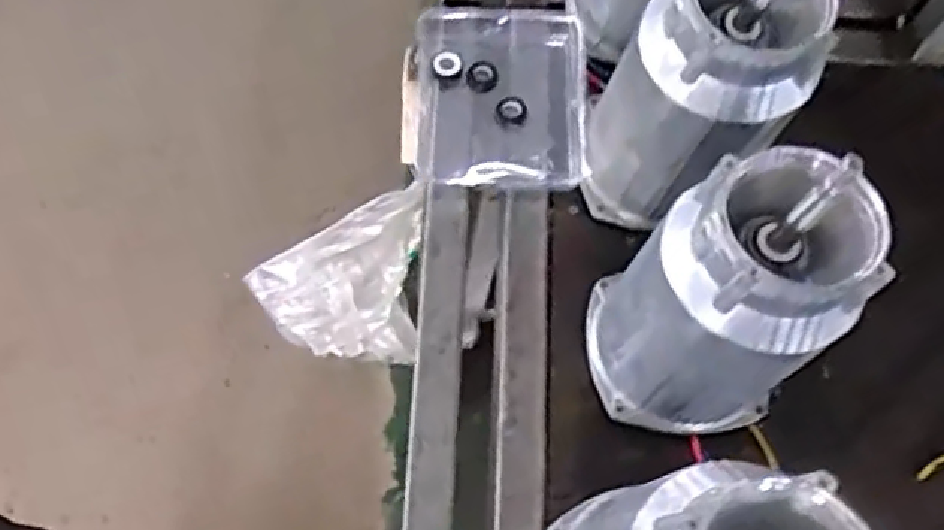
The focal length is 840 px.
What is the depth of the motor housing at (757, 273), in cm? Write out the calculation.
Endpoints: (607, 415), (864, 168)
True size ≈ 23.2 cm
Size in pixels = √((864 - 607)² + (415 - 168)²) = 356 px
Depth = focal length · true size / size in pixels = 840 · 23.2 / 356 = 54.7 cm
